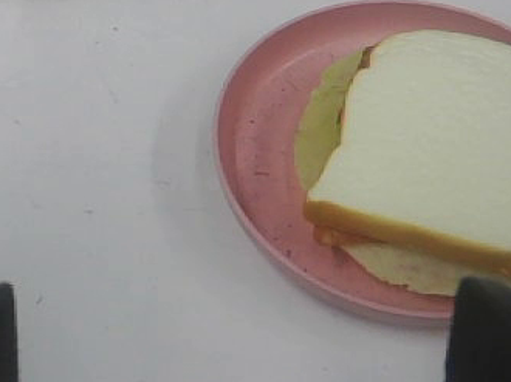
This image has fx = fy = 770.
so is the sandwich located at (443, 146) left of the tool tip or what
No.
The round pink plate located at (256, 110) sideways from the fingers: how far in inches? Tell me briefly.
Roughly 0.8 inches right.
I want to know how far the round pink plate located at (256, 110) is from the camera. Report lengths in inches. Answer in a sentence.
It's 17.7 inches away.
